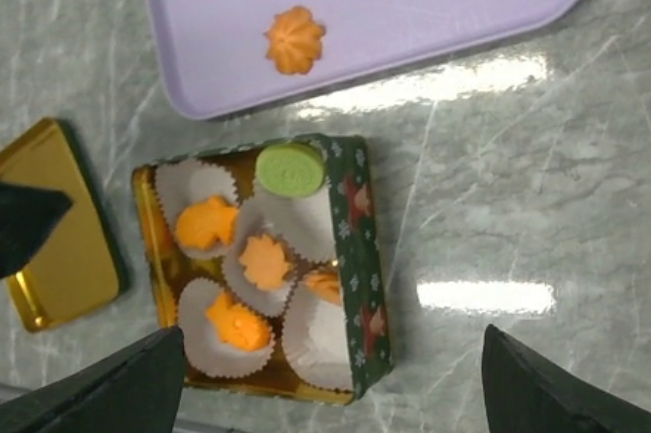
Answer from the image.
Estimate from the photo: is the orange cookie at (245, 330) more than 68 centimeters from the gripper's fingertips in a straight line? (yes/no)
no
The paper cup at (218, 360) to the left of the fingertips? (yes/no)
yes
Looking from the paper cup in the image, is the green cookie at (290, 171) up or down?
up
right or left: gripper position relative to the green cookie at (290, 171) in the photo?
right
Is the gripper's fingertip position short of the green cookie at (290, 171) after moving 9 centimeters forward? (yes/no)
yes
